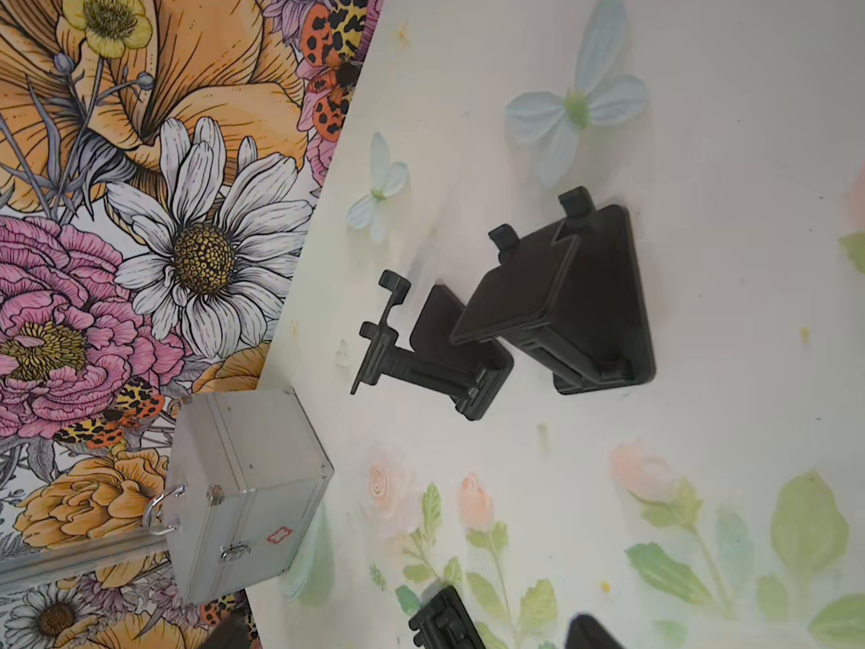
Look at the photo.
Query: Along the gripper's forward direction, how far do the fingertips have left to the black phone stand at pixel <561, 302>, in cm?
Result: About 16.5 cm
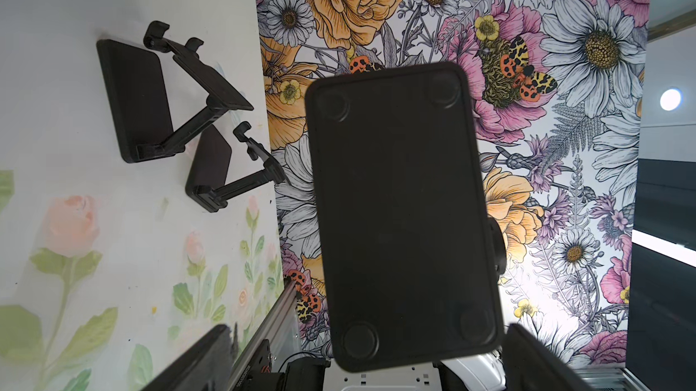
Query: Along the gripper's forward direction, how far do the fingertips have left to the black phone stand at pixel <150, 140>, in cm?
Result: About 24.1 cm
